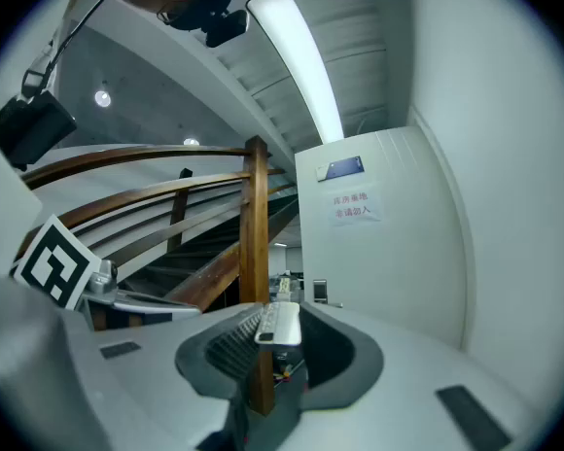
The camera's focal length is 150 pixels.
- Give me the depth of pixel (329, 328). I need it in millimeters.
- ~67 mm.
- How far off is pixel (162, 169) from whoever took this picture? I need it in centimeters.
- ~162.6 cm.
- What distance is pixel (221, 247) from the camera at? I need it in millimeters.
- ~1227 mm.
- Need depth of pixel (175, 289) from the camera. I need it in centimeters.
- ~59.9 cm.
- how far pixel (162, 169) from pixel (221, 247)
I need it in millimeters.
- ~1509 mm.
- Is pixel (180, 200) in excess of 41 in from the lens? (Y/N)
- Y.
